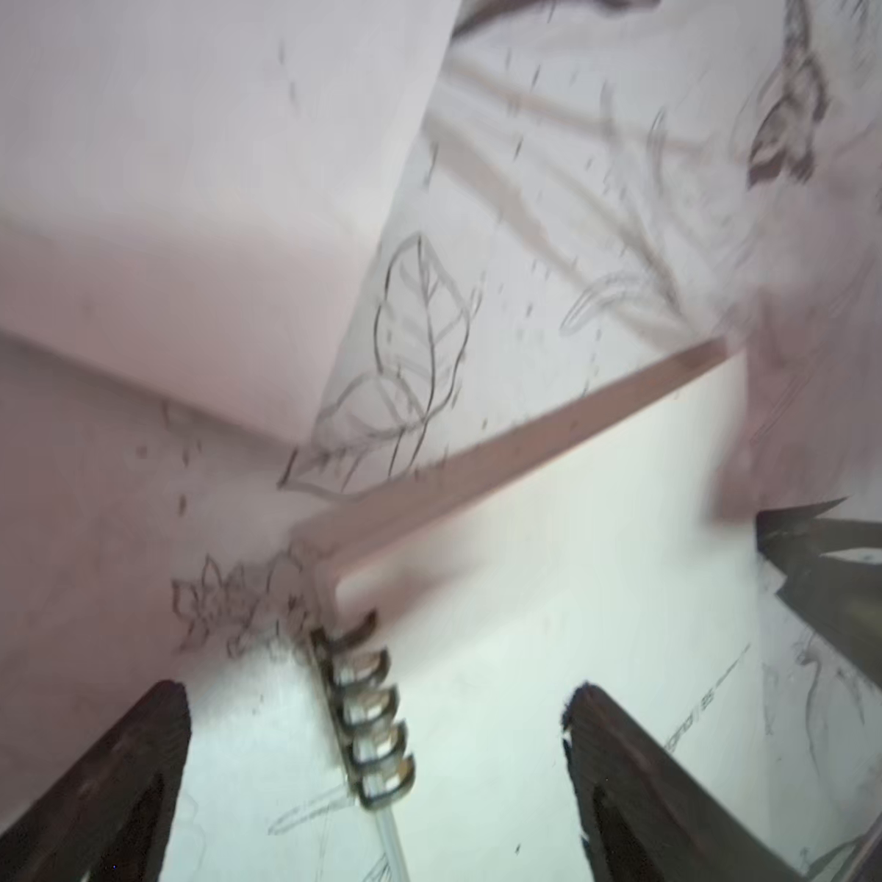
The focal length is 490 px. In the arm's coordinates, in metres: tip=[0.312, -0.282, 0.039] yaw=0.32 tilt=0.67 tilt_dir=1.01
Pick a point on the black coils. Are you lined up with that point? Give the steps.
Black coils: pixel (370, 725)
Spot straight below the gripper: (332, 660)
Offset right in the image ≈ 0.009 m
Offset up in the image ≈ -0.017 m
Image right, in the arm's axes = (cos(yaw), sin(yaw)) = (cos(0.32), sin(0.32)) = (0.949, 0.315)
Image up, in the arm's axes = (-sin(yaw), cos(yaw)) = (-0.315, 0.949)
Move = offset right * image right + offset up * image up = 0.009 * (0.949, 0.315) + (-0.017) * (-0.315, 0.949) = (0.014, -0.013) m
Target = tip + move = (0.312, -0.282) + (0.014, -0.013) = (0.326, -0.295) m
Distance to move = sqrt(0.014^2 + (-0.013)^2) = 0.019 m
Lined up (within 0.02 m)? 0.019 < 0.02, so yes
